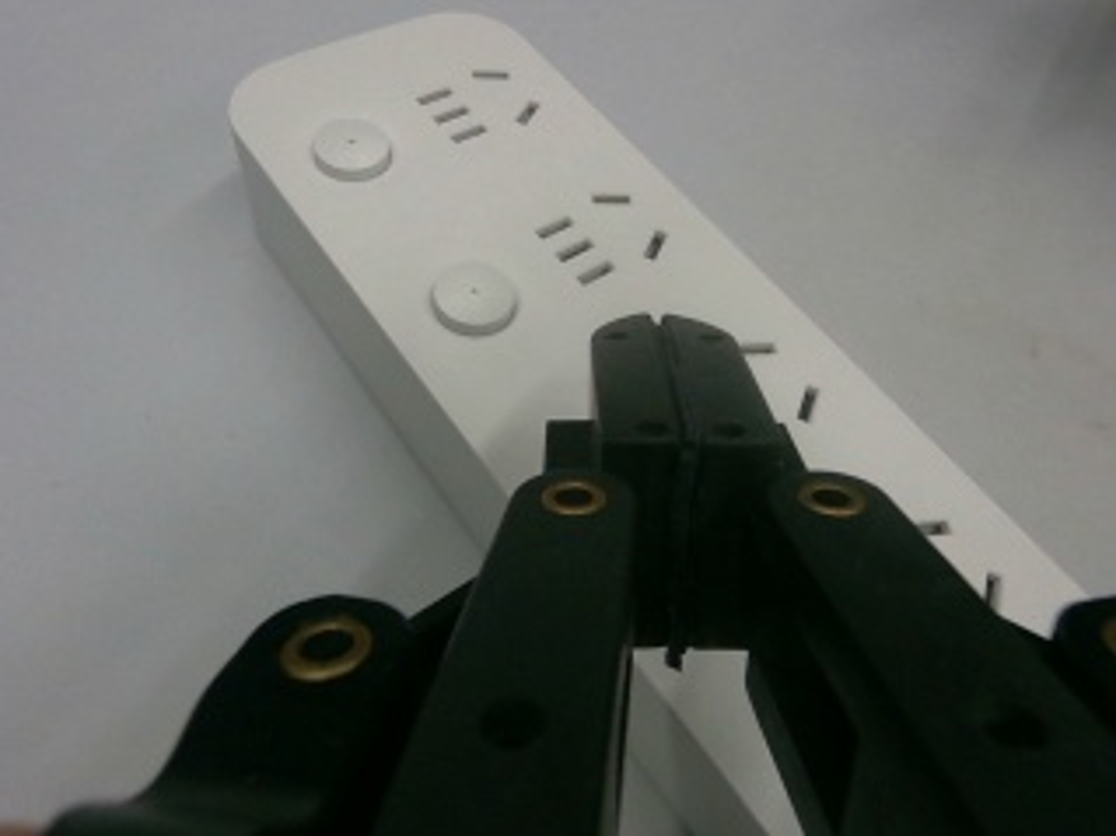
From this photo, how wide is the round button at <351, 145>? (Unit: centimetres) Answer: 1.4 centimetres
